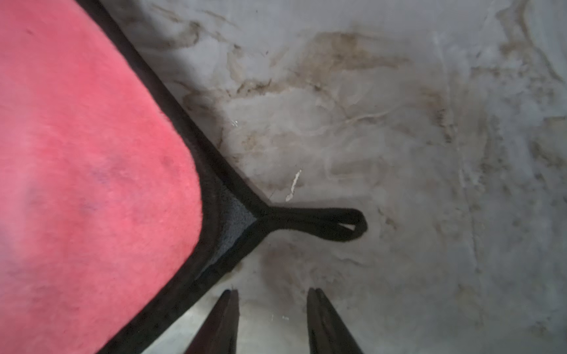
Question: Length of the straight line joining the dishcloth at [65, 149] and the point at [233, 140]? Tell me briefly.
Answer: 2.8 inches

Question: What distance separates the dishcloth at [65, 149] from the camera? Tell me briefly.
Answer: Its depth is about 3.6 inches.

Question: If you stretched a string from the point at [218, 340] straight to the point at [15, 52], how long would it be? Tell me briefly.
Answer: Close to 5.4 inches.

